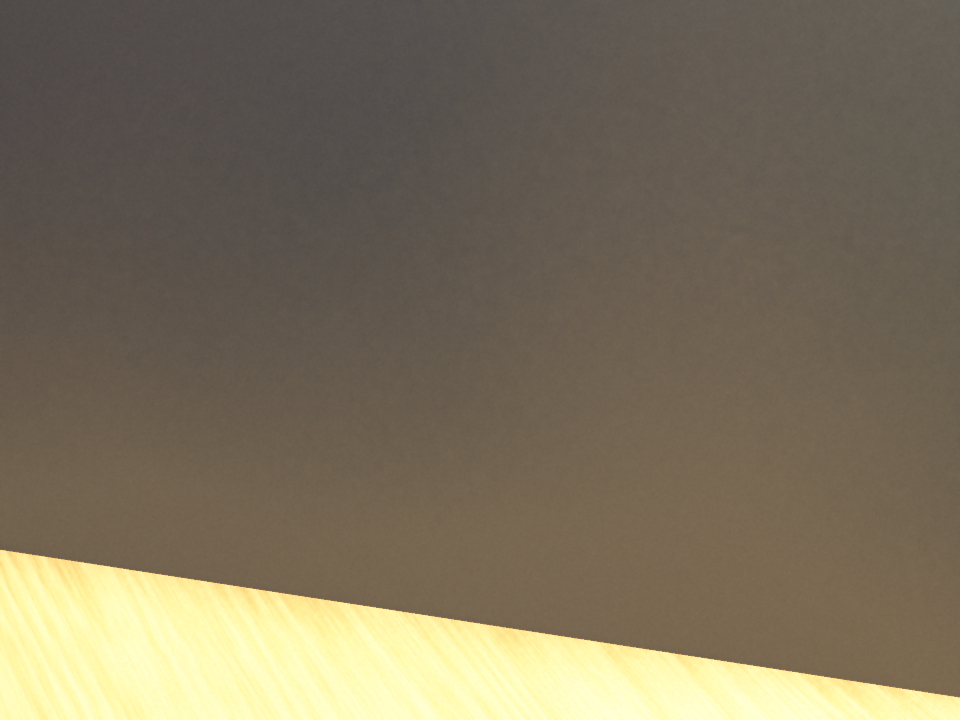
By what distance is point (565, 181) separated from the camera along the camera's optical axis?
0.271 meters

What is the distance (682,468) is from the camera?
12.08 inches

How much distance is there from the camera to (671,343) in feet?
0.945

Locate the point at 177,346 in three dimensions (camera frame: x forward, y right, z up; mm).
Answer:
(316, -69, 3)

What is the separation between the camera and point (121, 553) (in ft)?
1.187

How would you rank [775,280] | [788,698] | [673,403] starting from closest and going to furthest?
[775,280]
[673,403]
[788,698]

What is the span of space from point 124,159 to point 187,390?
0.060 metres

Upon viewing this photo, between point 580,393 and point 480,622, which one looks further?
point 480,622

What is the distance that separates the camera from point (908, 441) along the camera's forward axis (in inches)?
11.42

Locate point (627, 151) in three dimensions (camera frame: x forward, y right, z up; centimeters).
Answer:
(26.4, 2.8, 4.0)

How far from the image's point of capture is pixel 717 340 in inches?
11.23

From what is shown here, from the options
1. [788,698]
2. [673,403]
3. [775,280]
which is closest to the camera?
[775,280]

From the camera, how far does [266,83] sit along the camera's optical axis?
272 mm

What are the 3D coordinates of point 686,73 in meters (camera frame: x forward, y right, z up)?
(0.253, 0.038, 0.052)

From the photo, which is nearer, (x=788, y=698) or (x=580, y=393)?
(x=580, y=393)

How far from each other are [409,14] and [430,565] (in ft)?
0.465

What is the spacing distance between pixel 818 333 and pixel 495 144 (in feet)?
0.247

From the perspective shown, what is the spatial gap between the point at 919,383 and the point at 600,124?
0.085 metres

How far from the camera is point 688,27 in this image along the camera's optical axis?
0.812 feet

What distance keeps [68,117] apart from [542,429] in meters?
0.120

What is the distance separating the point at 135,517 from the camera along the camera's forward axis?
0.353m

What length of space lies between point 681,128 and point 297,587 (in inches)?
6.43
